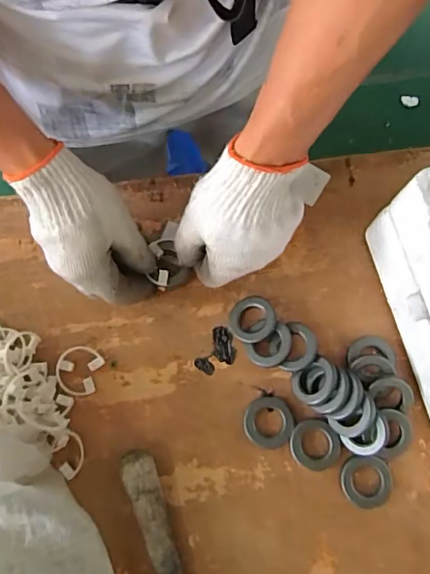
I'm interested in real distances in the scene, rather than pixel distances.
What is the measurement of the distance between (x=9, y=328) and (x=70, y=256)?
12.8cm

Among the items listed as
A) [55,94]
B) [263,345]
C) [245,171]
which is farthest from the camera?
[263,345]

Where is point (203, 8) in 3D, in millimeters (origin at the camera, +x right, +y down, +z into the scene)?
(-9, -201, 344)

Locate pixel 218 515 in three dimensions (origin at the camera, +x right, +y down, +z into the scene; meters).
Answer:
(0.004, 0.199, 0.431)

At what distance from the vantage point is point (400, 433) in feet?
1.417

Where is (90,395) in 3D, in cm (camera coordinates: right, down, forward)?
(-11.4, 9.9, 45.0)

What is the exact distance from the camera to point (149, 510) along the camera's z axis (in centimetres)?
41.0

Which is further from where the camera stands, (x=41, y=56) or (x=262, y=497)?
(x=262, y=497)

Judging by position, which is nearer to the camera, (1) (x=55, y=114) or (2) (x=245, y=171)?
(2) (x=245, y=171)

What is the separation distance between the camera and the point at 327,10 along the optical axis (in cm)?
27.4

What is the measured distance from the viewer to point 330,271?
0.475 meters

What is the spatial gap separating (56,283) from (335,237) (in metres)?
0.277

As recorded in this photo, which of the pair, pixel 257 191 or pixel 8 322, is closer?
pixel 257 191

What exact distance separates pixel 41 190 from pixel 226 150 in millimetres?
140

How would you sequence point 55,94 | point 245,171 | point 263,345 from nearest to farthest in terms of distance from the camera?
point 245,171, point 55,94, point 263,345

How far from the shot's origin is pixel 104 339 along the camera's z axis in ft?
1.522

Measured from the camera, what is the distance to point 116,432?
447 mm

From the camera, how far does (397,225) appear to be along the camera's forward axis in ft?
1.355

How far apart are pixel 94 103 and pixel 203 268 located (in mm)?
180

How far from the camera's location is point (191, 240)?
407mm

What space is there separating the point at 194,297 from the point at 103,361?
10.3cm

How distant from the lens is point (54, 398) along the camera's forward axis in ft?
1.435

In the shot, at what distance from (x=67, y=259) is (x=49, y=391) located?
126 mm
